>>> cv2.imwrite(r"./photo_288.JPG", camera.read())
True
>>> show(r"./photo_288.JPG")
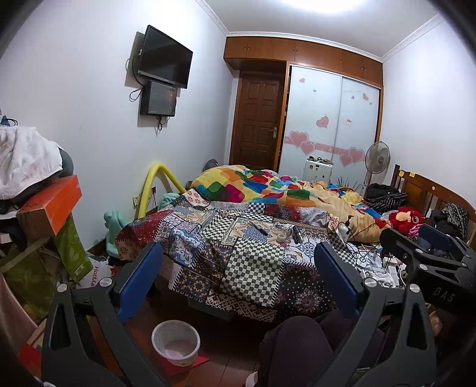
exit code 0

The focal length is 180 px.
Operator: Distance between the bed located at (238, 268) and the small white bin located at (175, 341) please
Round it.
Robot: 0.49 meters
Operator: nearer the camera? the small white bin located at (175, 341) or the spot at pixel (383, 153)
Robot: the small white bin located at (175, 341)
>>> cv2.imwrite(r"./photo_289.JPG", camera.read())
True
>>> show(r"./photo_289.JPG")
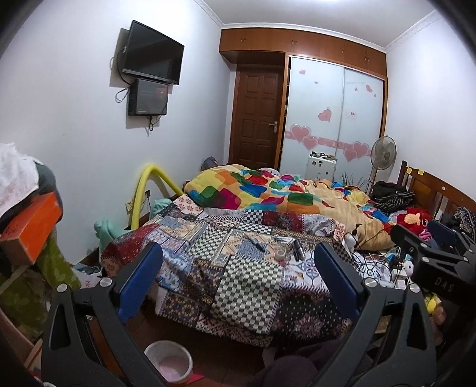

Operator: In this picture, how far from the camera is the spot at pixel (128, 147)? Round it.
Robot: 1.19 meters
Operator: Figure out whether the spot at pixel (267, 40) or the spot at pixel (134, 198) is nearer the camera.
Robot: the spot at pixel (134, 198)
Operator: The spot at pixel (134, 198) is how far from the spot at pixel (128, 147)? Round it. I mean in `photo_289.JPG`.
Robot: 0.43 meters
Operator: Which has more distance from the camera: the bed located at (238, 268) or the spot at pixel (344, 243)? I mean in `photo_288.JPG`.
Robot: the spot at pixel (344, 243)
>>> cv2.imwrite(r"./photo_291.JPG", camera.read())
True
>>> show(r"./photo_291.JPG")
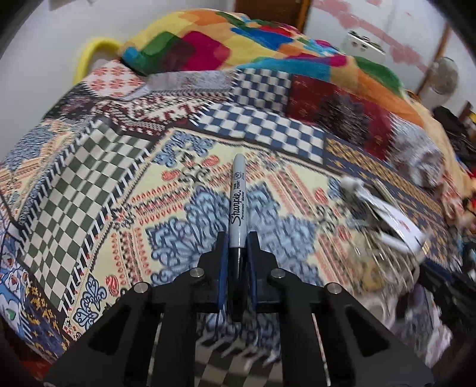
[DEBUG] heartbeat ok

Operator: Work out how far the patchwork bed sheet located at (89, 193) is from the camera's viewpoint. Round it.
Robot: 0.14 meters
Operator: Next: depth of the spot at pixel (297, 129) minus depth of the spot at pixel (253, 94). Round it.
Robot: -0.08 meters
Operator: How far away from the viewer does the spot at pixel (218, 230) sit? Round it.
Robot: 0.13 meters
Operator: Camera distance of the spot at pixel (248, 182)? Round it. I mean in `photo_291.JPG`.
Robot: 0.16 meters
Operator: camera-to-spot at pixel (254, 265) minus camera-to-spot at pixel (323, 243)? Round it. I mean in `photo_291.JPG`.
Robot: -0.05 meters
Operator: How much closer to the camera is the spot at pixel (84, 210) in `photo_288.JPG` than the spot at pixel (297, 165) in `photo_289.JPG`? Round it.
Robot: 1.57 meters
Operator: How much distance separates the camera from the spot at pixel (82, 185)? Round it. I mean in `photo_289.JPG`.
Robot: 0.84 meters
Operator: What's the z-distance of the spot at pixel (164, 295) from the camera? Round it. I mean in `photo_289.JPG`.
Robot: 0.48 meters
